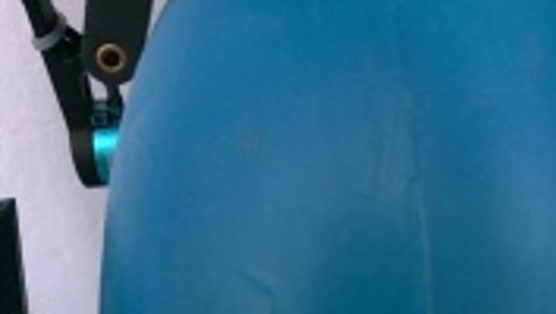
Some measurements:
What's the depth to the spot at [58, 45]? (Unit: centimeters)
About 12.6 cm
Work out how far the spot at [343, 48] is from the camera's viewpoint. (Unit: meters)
About 0.058 m
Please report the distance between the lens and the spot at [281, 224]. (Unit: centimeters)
About 6.3 cm
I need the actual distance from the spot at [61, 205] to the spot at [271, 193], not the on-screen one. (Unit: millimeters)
About 241 mm
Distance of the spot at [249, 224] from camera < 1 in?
No
